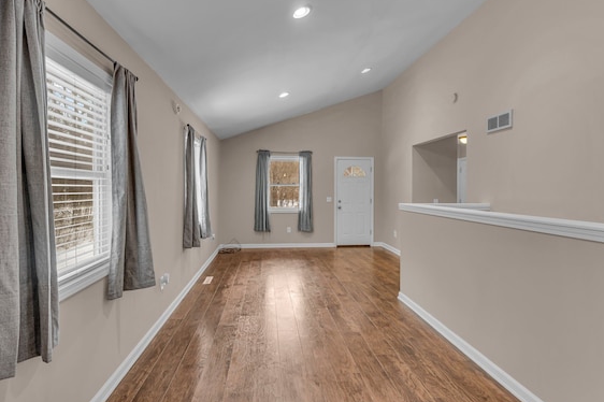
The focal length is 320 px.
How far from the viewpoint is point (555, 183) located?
3081 millimetres

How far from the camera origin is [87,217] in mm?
1900

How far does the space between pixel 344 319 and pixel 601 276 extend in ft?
6.66

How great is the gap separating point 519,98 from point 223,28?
309cm

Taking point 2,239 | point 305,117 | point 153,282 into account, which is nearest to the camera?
point 2,239

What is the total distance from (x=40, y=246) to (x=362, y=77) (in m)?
5.18

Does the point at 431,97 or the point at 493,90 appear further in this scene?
the point at 431,97

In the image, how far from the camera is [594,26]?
2.70m

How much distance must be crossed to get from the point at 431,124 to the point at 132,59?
4308mm

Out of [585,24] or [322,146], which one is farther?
[322,146]

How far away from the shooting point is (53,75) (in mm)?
1526

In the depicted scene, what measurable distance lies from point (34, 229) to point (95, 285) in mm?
743

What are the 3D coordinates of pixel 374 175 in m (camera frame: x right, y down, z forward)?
(1.57, -0.56, 7.09)

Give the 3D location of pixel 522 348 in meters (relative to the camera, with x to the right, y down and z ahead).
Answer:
(1.37, 0.92, 2.07)

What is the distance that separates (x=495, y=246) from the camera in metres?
2.33

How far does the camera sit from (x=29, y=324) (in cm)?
127

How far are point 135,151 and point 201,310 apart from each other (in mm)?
1942

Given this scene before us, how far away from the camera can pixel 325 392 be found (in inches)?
80.7

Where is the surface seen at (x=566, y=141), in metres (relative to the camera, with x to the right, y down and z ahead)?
(2.36, -0.54, 2.95)

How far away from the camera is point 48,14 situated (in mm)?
1422

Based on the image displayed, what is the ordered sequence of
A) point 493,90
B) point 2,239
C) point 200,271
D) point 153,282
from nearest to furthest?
point 2,239 → point 153,282 → point 493,90 → point 200,271

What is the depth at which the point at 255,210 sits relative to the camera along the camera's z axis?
22.4 ft
